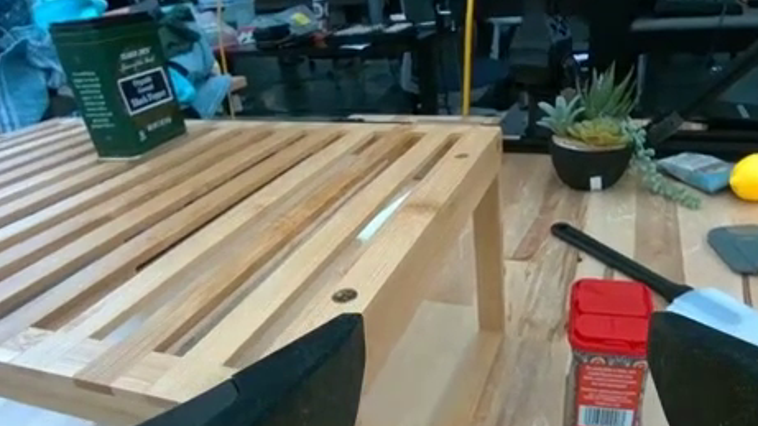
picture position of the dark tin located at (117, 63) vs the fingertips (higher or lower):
higher
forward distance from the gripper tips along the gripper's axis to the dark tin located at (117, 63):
238mm
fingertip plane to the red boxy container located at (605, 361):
155mm
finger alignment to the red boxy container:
77mm right, 101mm down
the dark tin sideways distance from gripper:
208mm left
